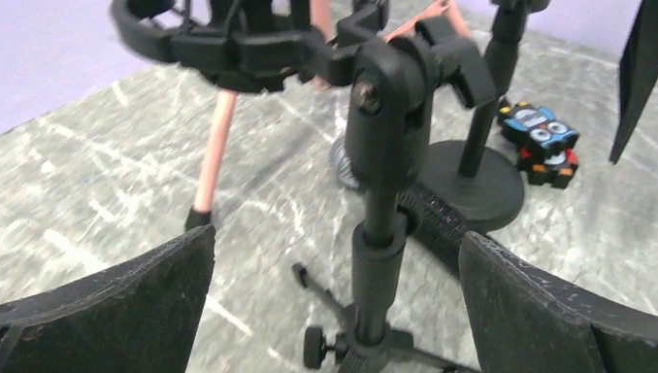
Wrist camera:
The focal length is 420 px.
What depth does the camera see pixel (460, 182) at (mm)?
374 millimetres

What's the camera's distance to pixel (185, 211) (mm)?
378 millimetres

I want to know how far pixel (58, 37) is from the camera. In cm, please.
46.6 centimetres

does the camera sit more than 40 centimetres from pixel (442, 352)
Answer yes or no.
no

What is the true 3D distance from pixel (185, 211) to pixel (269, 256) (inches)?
3.7 inches

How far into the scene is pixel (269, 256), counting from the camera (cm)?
34.1 centimetres

